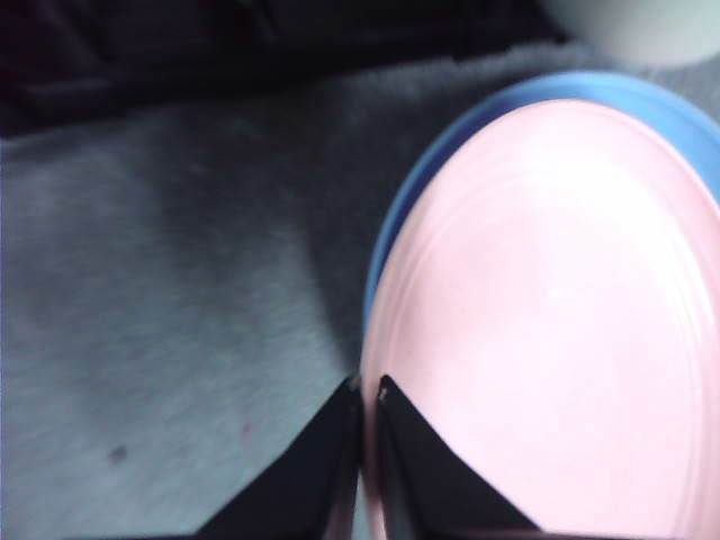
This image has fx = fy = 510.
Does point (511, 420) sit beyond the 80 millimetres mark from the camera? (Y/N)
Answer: Y
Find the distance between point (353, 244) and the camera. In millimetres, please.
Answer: About 205 millimetres
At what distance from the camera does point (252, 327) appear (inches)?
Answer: About 7.7 inches
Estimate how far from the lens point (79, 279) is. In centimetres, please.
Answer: About 18.0 centimetres
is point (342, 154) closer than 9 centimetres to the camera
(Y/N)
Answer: N
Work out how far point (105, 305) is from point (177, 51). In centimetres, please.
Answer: About 9.2 centimetres
